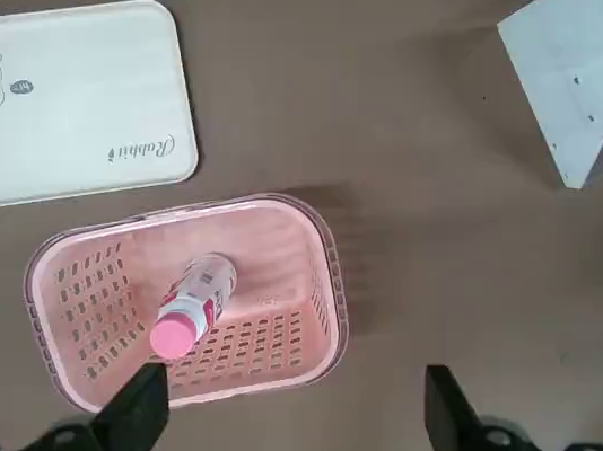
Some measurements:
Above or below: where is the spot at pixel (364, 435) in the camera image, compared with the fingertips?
below
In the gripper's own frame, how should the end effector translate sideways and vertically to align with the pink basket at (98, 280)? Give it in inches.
left 10.2 inches / down 2.1 inches
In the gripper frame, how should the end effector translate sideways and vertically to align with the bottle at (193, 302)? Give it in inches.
left 4.8 inches / down 2.1 inches
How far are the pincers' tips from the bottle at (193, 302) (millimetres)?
294 millimetres
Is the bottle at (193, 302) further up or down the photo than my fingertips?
up
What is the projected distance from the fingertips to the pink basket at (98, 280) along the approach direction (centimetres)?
34.5 centimetres
